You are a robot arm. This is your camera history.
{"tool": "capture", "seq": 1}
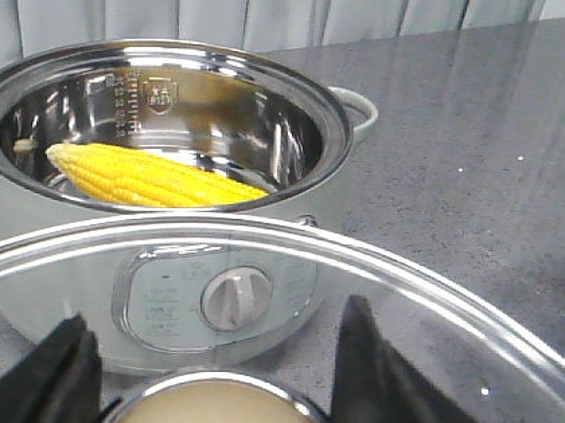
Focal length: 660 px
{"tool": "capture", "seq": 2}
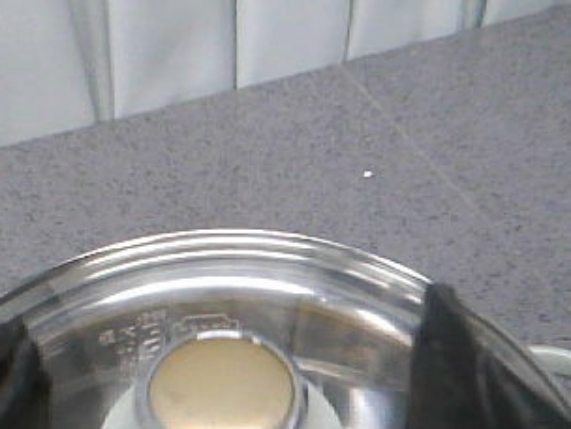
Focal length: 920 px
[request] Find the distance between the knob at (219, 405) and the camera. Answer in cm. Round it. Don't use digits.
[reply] twenty-three centimetres
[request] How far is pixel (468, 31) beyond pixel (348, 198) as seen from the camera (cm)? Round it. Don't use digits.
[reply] sixteen centimetres
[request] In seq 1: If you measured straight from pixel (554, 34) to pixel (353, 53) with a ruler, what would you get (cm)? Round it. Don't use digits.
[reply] thirty-seven centimetres
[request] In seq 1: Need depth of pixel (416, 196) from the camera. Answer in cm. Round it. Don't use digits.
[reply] sixty-two centimetres
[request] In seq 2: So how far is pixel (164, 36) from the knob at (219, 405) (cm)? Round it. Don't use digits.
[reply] forty-three centimetres
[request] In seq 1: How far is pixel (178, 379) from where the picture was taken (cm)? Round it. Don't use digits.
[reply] ten centimetres
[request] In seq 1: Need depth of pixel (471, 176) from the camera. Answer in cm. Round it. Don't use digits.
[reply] sixty-seven centimetres
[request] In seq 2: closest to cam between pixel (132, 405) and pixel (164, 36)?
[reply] pixel (132, 405)
